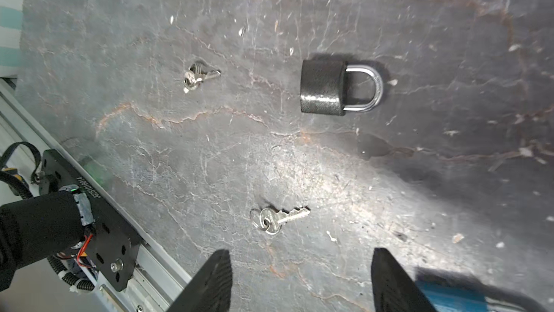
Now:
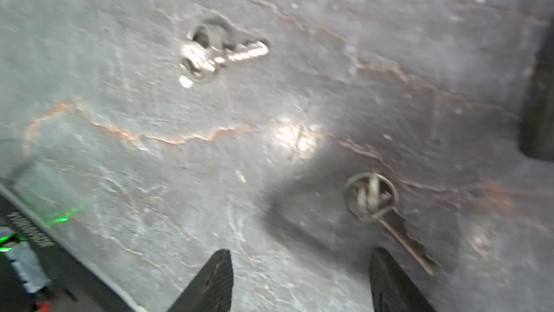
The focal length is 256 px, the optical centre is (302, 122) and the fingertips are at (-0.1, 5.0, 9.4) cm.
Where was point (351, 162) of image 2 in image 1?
[253, 125]
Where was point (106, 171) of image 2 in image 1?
[140, 142]
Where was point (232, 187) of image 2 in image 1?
[203, 144]
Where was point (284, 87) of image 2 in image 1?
[227, 91]
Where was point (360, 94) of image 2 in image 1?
[255, 93]
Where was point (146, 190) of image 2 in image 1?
[161, 152]
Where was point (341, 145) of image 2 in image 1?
[249, 117]
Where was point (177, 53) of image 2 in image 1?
[183, 76]
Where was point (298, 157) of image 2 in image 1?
[232, 125]
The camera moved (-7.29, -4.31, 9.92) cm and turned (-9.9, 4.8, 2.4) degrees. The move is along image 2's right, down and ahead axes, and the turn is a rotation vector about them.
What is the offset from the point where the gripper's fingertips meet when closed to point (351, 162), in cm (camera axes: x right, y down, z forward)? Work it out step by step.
Match in image 1: (253, 125)
Lens distortion: small
With the camera's turn undone = (253, 125) rotated by (9.9, -4.8, -2.4) degrees = (229, 83)
Disparity in x = 229 - 351 = -122 px
Pixels from centre = 229 - 302 = -73 px
Depth = (focal length * move right - pixels from centre * move ahead) / disparity = (256 * (-7.29) - (-73) * 9.92) / (-122) = (-1866.24 - (-724.16)) / (-122) = -1142.08 / (-122) = 9.4 cm
Right of the camera = (x - centre x) * depth / focal length = (351 - 302) * 9.4 / 256 = 1.8 cm
Down from the camera = (y - centre y) * depth / focal length = (162 - 122) * 9.4 / 256 = 1.5 cm
Offset = (right, down, depth) - fingertips = (1.8, 1.5, 9.4) - (-0.1, 5.0, 9.4) = (1.9, -3.5, 0.0) cm
Between the fingers? no
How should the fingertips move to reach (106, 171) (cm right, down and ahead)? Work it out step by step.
Match in image 1: (140, 142)
Lens distortion: small
With the camera's turn undone = (140, 142) rotated by (9.9, -4.8, -2.4) degrees = (108, 105)
Disparity in y = 105 - 171 = -66 px
Pixels from centre = 105 - 122 = -17 px
Depth = (focal length * move down - pixels from centre * move ahead) / disparity = (256 * (-4.31) - (-17) * 9.92) / (-66) = (-1103.36 - (-168.64)) / (-66) = -934.72 / (-66) = 14.2 cm
Right of the camera ~ -10.9 cm
Down from the camera ~ 2.5 cm
Offset = (right, down, depth) - fingertips = (-10.9, 2.5, 14.2) - (-0.1, 5.0, 9.4) = (-10.8, -2.5, 4.8) cm
Between the fingers? no
